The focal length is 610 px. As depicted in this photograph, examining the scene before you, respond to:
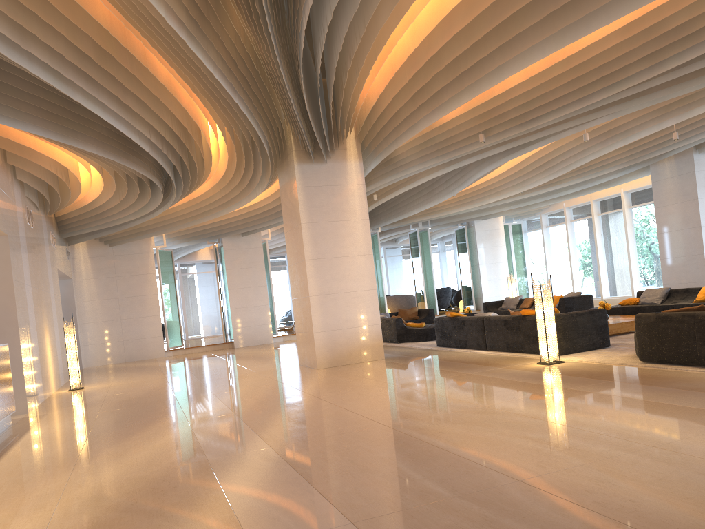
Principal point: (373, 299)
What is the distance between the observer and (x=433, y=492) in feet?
11.1

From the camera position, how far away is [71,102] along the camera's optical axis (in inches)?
299

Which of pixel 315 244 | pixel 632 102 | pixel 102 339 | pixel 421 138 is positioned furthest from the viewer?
pixel 102 339

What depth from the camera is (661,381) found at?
5.85m

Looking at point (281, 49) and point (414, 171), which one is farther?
point (414, 171)

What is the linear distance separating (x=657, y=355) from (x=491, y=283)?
1614 centimetres

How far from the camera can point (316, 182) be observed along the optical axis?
10.5m

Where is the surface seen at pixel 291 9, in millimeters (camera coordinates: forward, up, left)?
(5567, 2641, 748)

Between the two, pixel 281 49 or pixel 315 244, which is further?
pixel 315 244

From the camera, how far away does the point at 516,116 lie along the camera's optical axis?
382 inches

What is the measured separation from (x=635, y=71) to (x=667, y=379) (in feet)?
13.7

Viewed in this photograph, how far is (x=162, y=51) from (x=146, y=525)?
202 inches

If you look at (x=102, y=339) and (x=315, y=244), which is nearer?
(x=315, y=244)

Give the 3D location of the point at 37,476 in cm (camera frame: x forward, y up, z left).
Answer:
(483, -140, 266)

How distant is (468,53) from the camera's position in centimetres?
713

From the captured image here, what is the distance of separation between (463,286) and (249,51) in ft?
58.2

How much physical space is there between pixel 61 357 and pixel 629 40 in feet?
40.2

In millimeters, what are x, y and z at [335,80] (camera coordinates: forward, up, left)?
(8873, 3189, 553)

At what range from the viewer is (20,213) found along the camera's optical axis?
33.3 feet

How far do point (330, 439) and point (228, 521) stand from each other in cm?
173

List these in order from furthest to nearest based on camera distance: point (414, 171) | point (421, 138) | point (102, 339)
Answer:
point (102, 339), point (414, 171), point (421, 138)

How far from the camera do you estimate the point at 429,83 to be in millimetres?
8062

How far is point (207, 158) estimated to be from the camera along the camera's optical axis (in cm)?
1220
